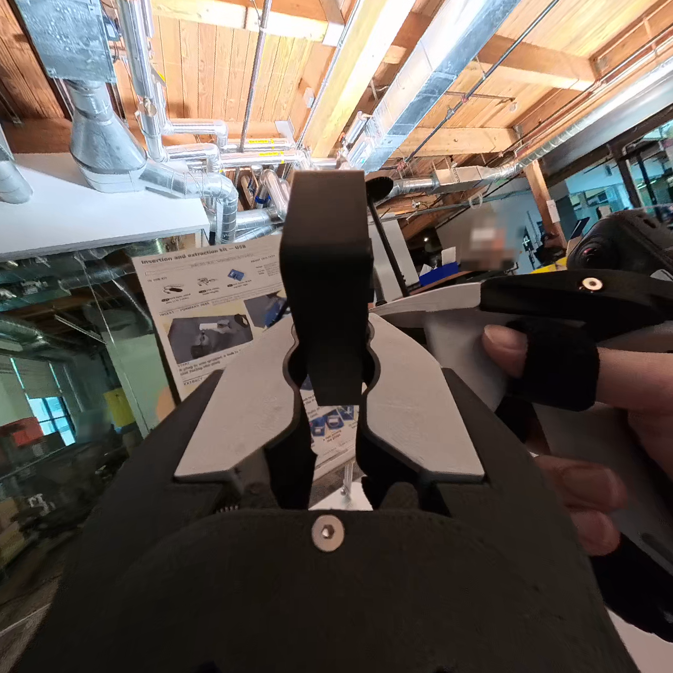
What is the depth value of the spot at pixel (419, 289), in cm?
256.5 centimetres

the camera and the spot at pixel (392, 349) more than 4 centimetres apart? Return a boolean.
true

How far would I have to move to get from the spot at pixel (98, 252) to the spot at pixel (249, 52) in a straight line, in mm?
2395 millimetres

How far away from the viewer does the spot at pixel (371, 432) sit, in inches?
2.8 inches

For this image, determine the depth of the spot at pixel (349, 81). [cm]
232.2 centimetres

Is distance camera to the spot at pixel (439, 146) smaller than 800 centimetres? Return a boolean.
true

